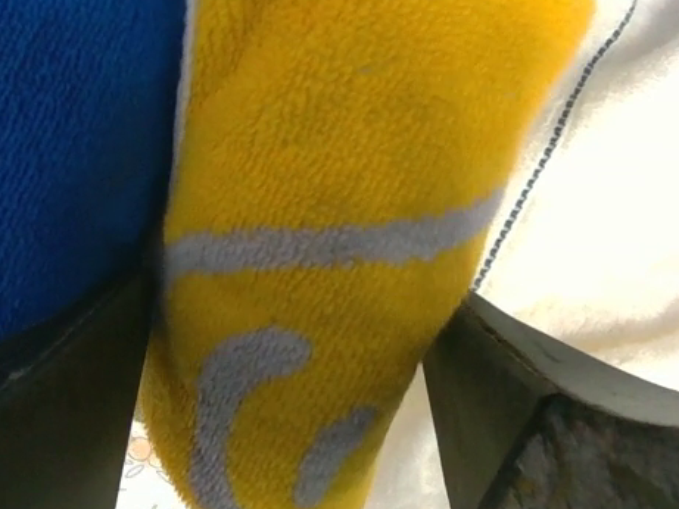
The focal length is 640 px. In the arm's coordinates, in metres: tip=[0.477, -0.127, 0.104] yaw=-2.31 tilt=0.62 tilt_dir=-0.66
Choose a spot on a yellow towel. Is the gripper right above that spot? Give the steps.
Yellow towel: at (348, 215)
Where the gripper would land: (282, 280)
Offset right in the picture ≈ 0.013 m
Offset up in the picture ≈ 0.027 m
Picture right, in the arm's axes = (cos(yaw), sin(yaw)) = (cos(-2.31), sin(-2.31)) = (-0.674, -0.739)
Picture up, in the arm's axes = (-sin(yaw), cos(yaw)) = (0.739, -0.674)
Move = offset right * picture right + offset up * picture up = 0.013 * (-0.674, -0.739) + 0.027 * (0.739, -0.674) = (0.011, -0.028) m
Target = tip + move = (0.477, -0.127) + (0.011, -0.028) = (0.488, -0.155) m
Length of the move = sqrt(0.011^2 + (-0.028)^2) = 0.030 m
Lined up (within 0.02 m)? 0.030 >= 0.02, so no
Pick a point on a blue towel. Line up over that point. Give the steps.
Blue towel: at (2, 96)
Where the gripper would land: (282, 280)
Offset right in the picture ≈ -0.043 m
Offset up in the picture ≈ 0.046 m
Picture right, in the arm's axes = (cos(yaw), sin(yaw)) = (cos(-2.31), sin(-2.31)) = (-0.674, -0.739)
Picture up, in the arm's axes = (-sin(yaw), cos(yaw)) = (0.739, -0.674)
Move = offset right * picture right + offset up * picture up = -0.043 * (-0.674, -0.739) + 0.046 * (0.739, -0.674) = (0.063, 0.001) m
Target = tip + move = (0.477, -0.127) + (0.063, 0.001) = (0.540, -0.126) m
Length of the move = sqrt(0.063^2 + 0.001^2) = 0.063 m
Lined up before moving (within 0.02 m)? 0.063 >= 0.02, so no
